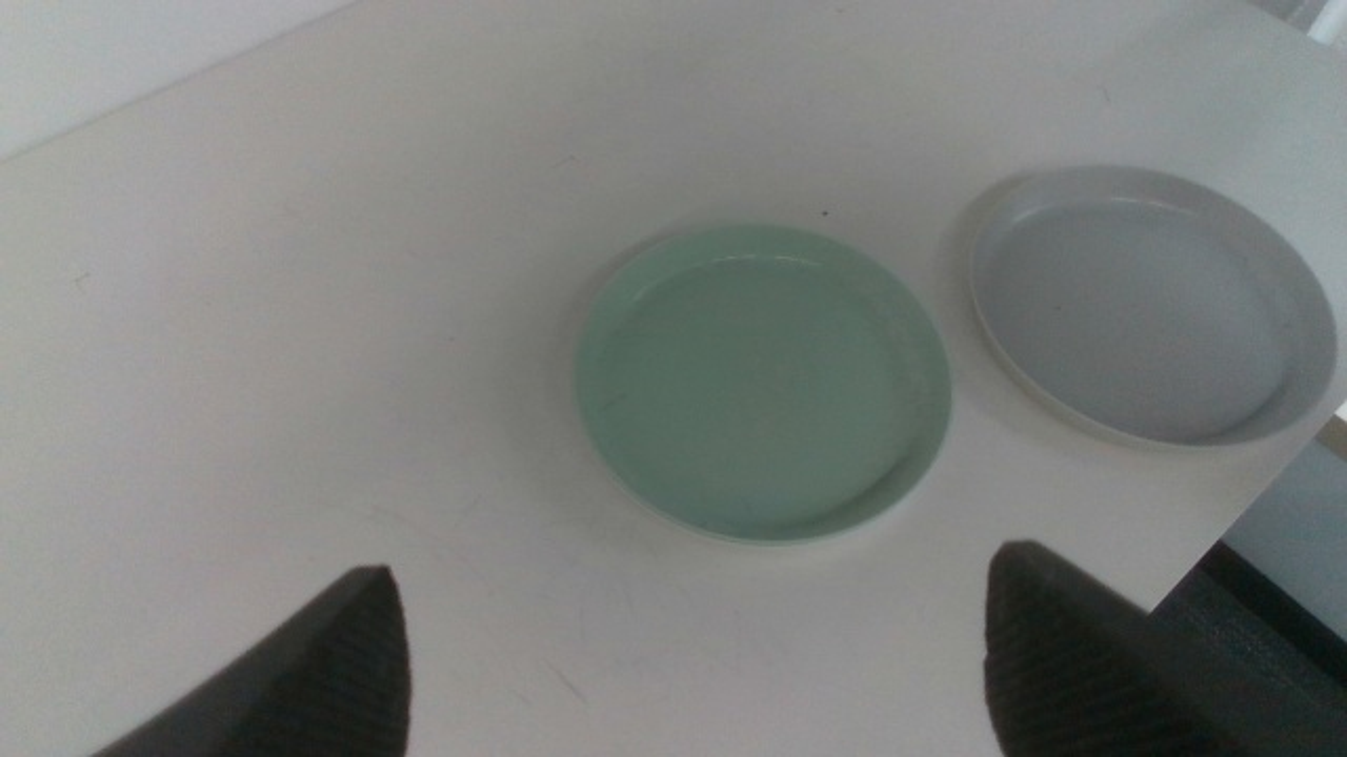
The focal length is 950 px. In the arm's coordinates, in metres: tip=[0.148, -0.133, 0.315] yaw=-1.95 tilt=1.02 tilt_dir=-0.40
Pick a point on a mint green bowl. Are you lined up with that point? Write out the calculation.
Mint green bowl: at (765, 369)
Where the gripper would land if lowered vertically: below the picture
Offset right in the picture ≈ 0.047 m
Offset up in the picture ≈ 0.236 m
Picture right, in the arm's axes = (cos(yaw), sin(yaw)) = (cos(-1.95), sin(-1.95)) = (-0.370, -0.929)
Picture up, in the arm's axes = (-sin(yaw), cos(yaw)) = (0.929, -0.370)
Move = offset right · picture right + offset up · picture up = 0.047 · (-0.370, -0.929) + 0.236 · (0.929, -0.370) = (0.202, -0.131) m
Target = tip + move = (0.148, -0.133) + (0.202, -0.131) = (0.350, -0.264) m
Distance to move = √(0.202² + (-0.131)²) = 0.241 m
Lined up (within 0.02 m)? 0.241 ≥ 0.02, so no
